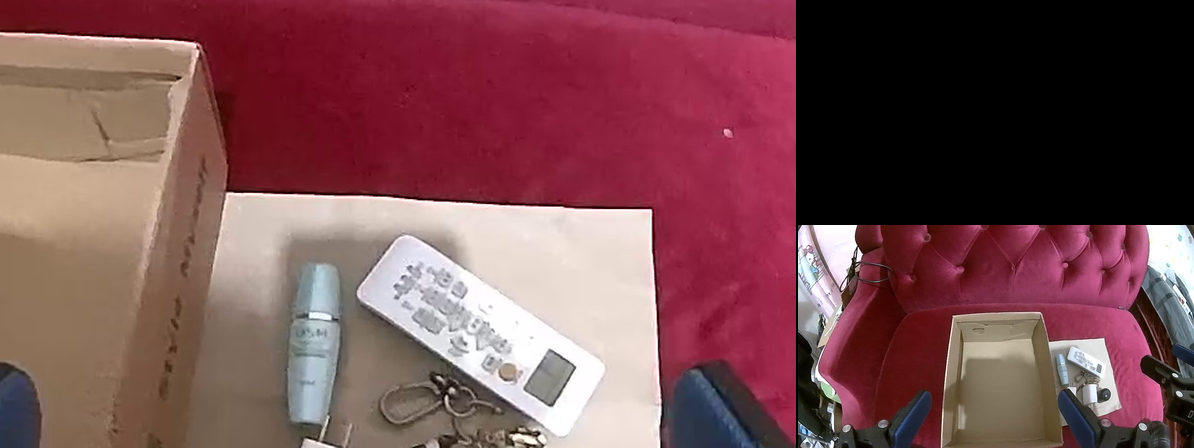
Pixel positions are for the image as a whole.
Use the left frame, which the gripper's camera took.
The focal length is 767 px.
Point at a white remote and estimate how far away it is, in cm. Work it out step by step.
Position in the image: (480, 349)
Edges: (375, 264), (586, 405)
Size in pixels = sqrt((586 - 375)^2 + (405 - 264)^2) = 254 px
True size: about 13.2 cm
Depth = focal length * true size / size in pixels = 767 * 13.2 / 254 = 39.9 cm
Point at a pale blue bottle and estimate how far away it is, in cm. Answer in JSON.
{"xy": [315, 342], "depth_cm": 37.1}
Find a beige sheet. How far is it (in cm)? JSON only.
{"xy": [573, 280], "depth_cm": 40.7}
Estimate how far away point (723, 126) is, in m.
0.47
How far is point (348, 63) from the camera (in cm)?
50.1
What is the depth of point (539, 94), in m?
0.48
